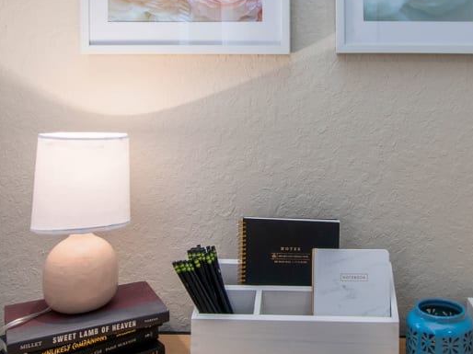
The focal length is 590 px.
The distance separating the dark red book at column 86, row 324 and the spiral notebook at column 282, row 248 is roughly 298 millimetres.
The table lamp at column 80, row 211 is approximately 134 millimetres in width.
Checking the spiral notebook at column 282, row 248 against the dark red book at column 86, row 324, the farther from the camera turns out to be the spiral notebook.
